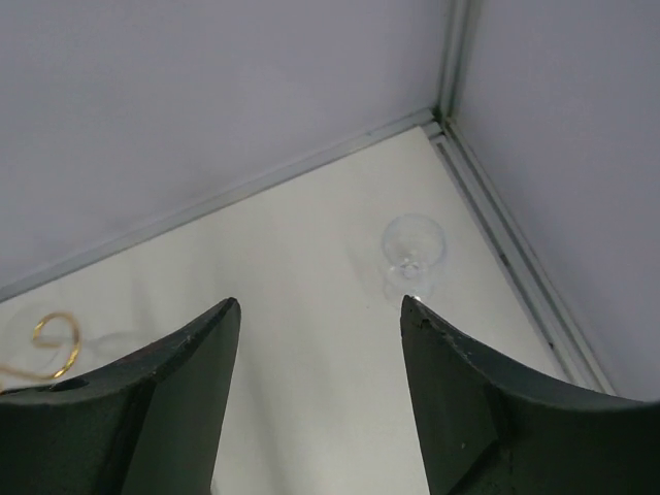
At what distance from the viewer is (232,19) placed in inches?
16.88

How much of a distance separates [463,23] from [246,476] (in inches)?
26.44

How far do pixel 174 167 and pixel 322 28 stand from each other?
0.290m

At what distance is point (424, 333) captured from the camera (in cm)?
11.4

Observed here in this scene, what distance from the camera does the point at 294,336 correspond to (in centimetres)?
59.7

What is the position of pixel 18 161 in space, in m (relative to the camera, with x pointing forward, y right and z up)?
(0.491, -0.383, 0.110)

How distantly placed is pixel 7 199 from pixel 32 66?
0.229 m

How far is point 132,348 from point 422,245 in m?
0.478

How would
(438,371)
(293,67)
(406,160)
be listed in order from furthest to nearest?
(406,160) → (293,67) → (438,371)

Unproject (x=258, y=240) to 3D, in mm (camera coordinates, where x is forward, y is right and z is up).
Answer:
(657, -116, 17)

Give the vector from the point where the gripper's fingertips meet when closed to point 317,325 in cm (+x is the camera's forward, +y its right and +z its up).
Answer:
(44.8, -1.5, -8.9)

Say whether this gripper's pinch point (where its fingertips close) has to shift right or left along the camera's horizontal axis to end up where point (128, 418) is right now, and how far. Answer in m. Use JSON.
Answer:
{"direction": "left", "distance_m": 0.029}

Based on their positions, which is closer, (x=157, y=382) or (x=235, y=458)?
(x=157, y=382)

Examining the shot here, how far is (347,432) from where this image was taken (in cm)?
54.4

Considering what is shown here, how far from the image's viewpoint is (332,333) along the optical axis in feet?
1.934

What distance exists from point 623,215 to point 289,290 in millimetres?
430

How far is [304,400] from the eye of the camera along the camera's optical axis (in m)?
0.566

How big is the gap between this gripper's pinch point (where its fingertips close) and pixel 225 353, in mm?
39

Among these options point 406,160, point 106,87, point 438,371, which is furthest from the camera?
point 406,160

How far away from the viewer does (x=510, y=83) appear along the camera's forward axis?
1.644ft

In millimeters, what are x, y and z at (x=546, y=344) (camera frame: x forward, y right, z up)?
(542, 292, -127)

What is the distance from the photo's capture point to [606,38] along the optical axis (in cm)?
33.7

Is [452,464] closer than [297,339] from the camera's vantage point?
Yes

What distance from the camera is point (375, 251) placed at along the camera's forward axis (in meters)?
0.620

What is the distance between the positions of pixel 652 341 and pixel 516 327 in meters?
0.155

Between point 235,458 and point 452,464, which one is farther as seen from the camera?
point 235,458

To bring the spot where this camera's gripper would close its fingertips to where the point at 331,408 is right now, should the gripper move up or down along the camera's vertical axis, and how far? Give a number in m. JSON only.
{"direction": "down", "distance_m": 0.198}
